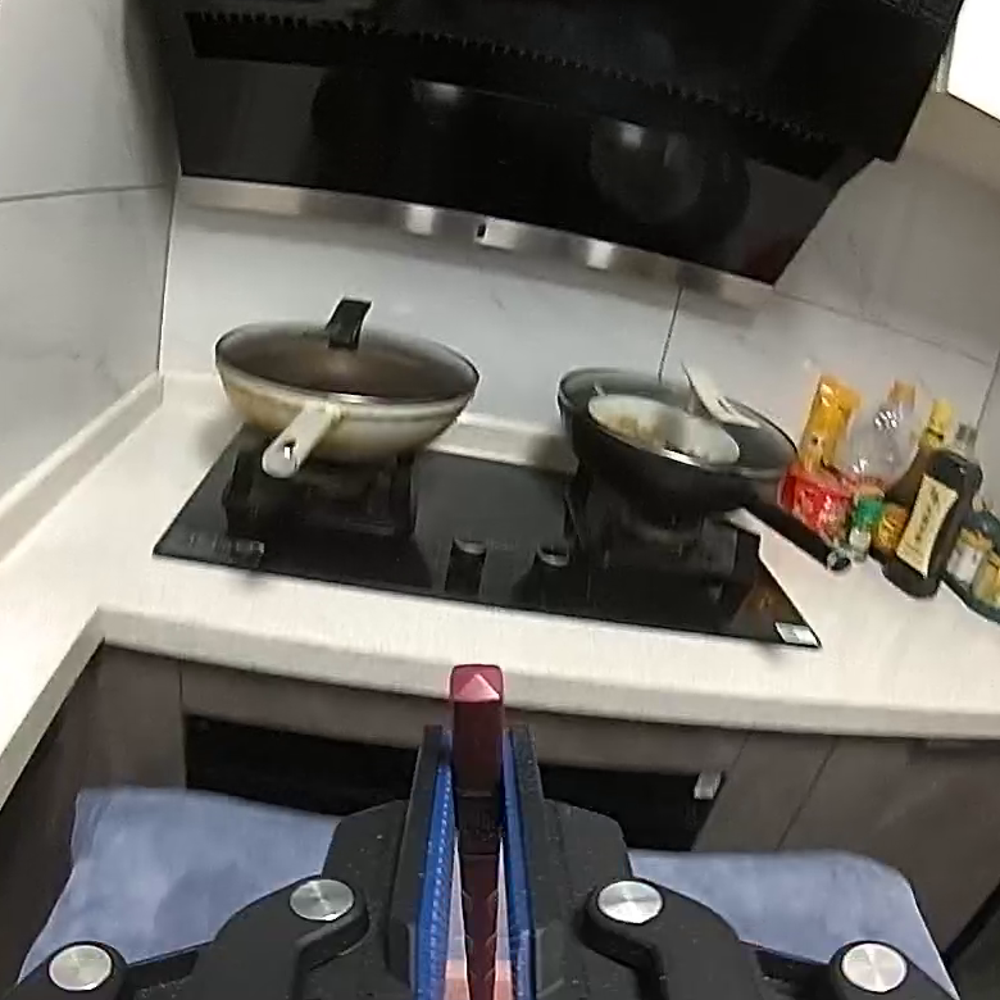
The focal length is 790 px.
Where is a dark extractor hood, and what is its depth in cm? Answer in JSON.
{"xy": [499, 36], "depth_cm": 70.9}
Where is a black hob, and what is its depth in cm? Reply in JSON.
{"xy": [605, 562], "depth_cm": 95.1}
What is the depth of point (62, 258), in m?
0.73
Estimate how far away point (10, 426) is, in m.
0.70
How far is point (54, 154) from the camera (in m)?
0.65
